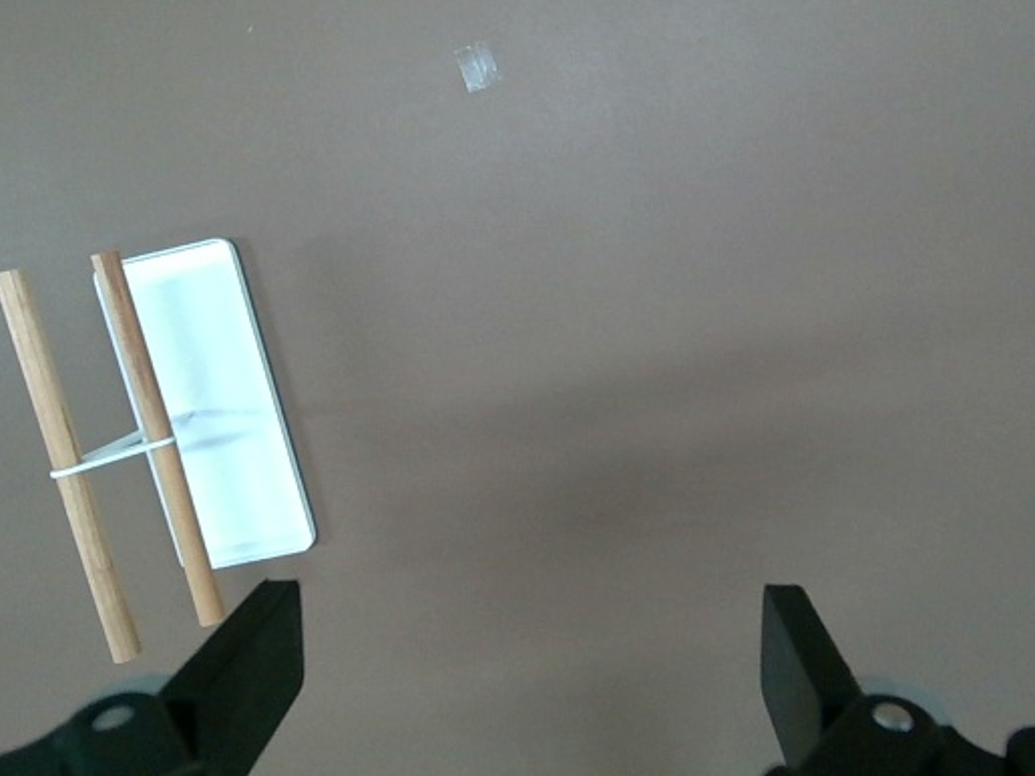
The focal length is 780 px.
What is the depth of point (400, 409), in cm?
57.1
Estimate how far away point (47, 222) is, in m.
0.56
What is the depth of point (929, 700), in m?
0.58
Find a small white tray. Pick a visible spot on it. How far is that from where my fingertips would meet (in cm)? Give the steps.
Where the fingertips would meet: at (536, 596), depth ≈ 16.4 cm
Small white tray: at (191, 302), depth ≈ 56.0 cm
Forward = object depth − fingertip depth = 56.0 − 16.4 = 39.6 cm
Right of the fingertips ≈ -27.4 cm
Down from the fingertips ≈ -6.2 cm
Straight-line distance = √(forward² + right² + down²) = √(39.6² + (-27.4)² + (-6.2)²) = 48.6 cm
